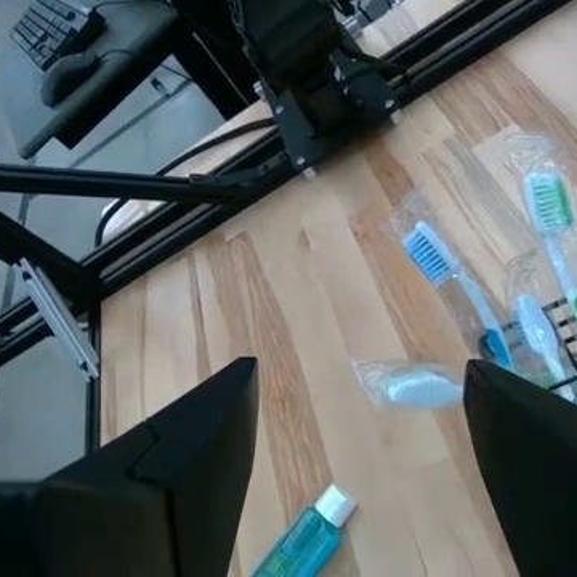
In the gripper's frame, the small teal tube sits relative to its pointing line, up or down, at 9.1 inches down.
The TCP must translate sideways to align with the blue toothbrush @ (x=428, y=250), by 1.7 inches right.
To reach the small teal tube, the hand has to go left.
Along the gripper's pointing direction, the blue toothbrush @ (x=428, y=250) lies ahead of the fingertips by 5.6 inches.
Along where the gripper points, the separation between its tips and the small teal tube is 6.7 inches.
